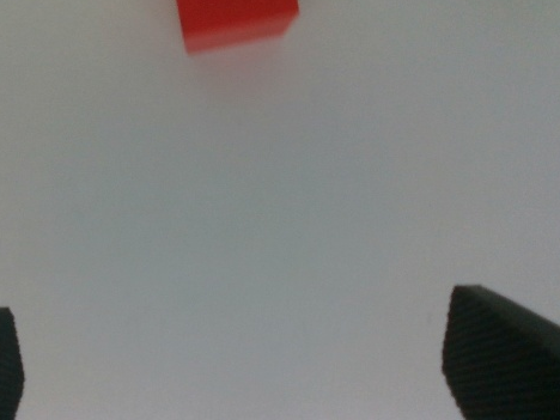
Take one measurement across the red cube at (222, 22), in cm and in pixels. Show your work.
Physical size ≈ 4.9 cm
Opposite edges: (180, 22), (291, 22)
Apparent size = 291 − 180 = 111 px
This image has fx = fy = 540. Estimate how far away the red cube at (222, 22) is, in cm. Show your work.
Depth = focal length × physical size / apparent size = 540 × 4.9 / 111 = 23.8 cm
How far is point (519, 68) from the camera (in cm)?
27.8
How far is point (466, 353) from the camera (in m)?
0.110
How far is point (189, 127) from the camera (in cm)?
28.2
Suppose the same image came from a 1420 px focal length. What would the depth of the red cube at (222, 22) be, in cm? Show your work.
Depth = focal length × physical size / apparent size = 1420 × 4.9 / 111 = 62.7 cm
